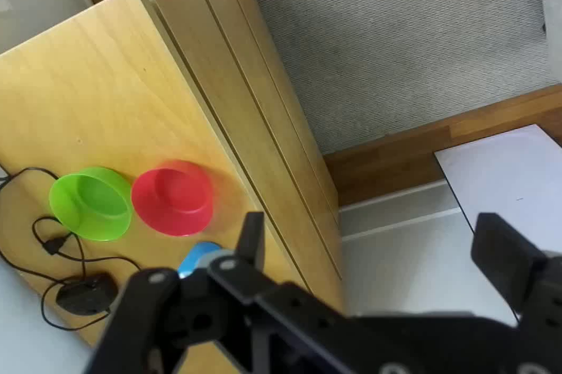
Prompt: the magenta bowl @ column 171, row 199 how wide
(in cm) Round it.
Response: 12 cm

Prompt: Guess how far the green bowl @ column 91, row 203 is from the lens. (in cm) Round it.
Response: 62 cm

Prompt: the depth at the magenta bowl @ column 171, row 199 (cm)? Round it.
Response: 60 cm

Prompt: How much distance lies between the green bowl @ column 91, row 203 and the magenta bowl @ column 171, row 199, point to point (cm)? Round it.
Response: 13 cm

